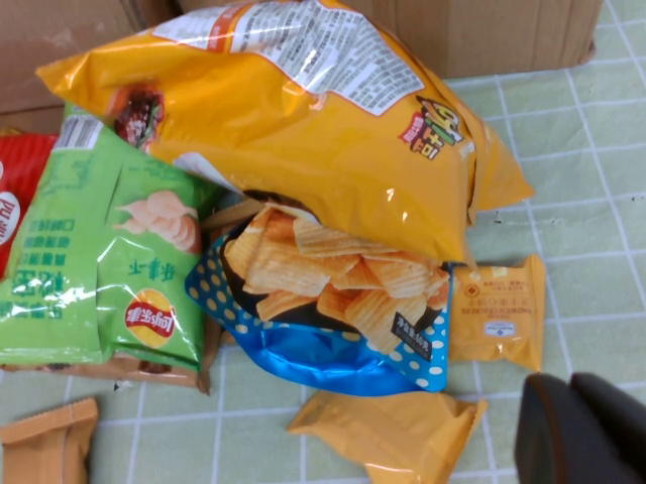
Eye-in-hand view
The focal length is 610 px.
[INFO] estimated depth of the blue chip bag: 279mm.
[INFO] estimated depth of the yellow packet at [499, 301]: 322mm.
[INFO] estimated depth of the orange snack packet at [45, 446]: 326mm.
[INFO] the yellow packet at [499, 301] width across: 47mm.
